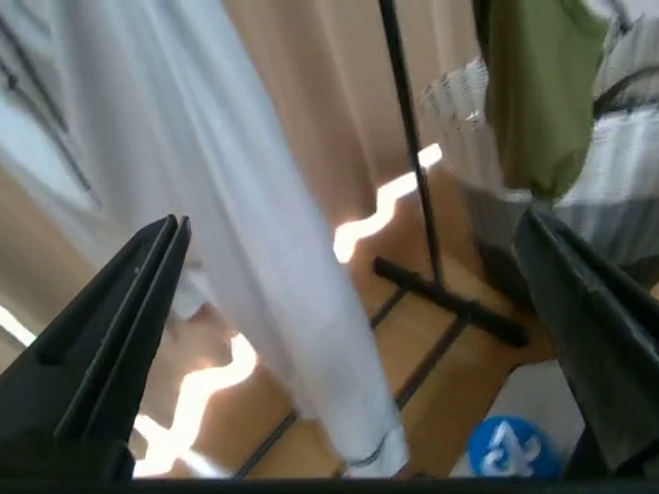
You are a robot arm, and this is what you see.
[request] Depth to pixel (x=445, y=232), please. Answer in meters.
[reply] 1.159 meters
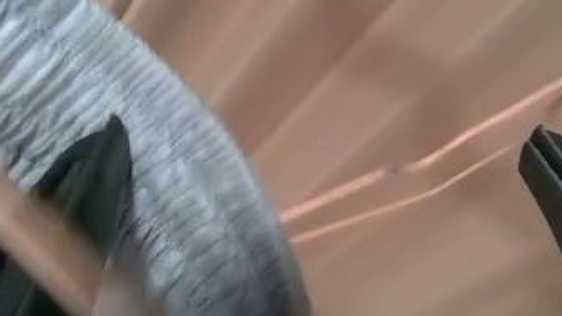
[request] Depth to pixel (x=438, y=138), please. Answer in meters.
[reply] 0.656 meters
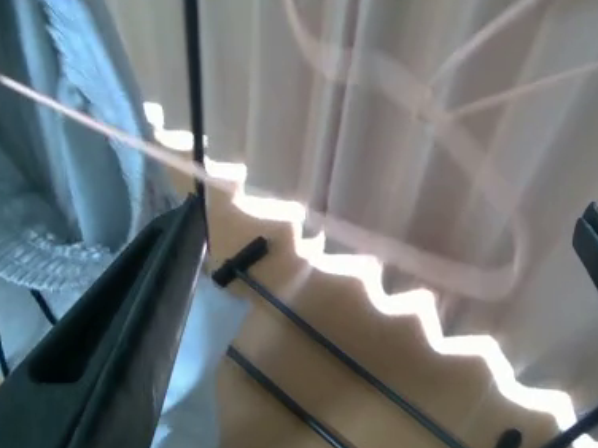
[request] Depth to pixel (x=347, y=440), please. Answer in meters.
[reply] 1.011 meters
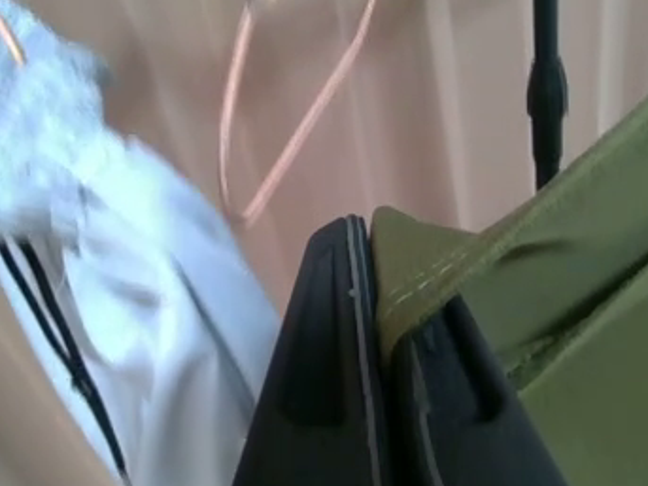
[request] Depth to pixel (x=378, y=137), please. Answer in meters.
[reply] 0.797 meters
